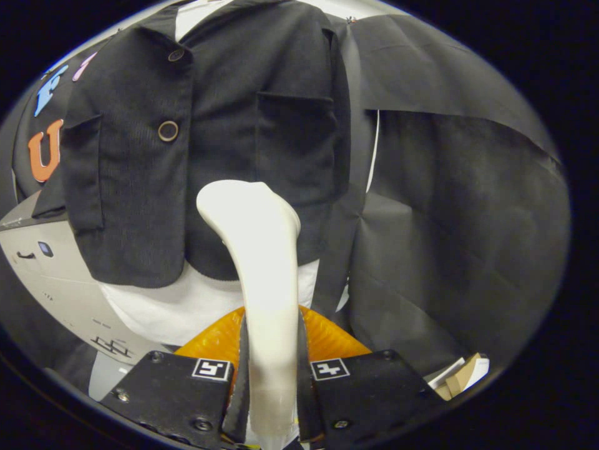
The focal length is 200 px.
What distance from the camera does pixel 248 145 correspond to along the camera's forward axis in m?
0.189

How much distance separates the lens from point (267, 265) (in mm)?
122

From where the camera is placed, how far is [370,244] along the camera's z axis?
32.12 inches

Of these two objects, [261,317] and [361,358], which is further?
[261,317]

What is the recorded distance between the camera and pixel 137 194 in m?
0.157

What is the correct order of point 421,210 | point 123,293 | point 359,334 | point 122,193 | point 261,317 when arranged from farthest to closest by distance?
1. point 359,334
2. point 421,210
3. point 123,293
4. point 122,193
5. point 261,317

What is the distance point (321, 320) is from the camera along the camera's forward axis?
0.114m

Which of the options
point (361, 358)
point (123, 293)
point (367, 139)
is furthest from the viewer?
point (367, 139)

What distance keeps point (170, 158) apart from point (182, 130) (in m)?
0.036

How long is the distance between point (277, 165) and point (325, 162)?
0.059 metres

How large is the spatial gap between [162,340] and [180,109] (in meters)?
0.396

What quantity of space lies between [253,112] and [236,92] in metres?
0.034

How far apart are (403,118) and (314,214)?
0.685 meters

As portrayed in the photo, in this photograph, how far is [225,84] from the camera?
15.0 cm

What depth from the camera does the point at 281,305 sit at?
0.367 feet

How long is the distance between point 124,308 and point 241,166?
0.945ft

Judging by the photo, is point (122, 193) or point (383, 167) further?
point (383, 167)

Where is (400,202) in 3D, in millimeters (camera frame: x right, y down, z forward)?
(402, -102, 716)

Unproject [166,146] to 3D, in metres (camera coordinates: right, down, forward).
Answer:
(-0.130, -0.092, 0.154)

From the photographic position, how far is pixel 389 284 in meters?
0.797

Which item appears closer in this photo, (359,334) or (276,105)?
(276,105)

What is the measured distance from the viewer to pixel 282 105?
175mm

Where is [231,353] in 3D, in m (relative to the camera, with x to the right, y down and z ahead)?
(-0.031, 0.073, 0.076)
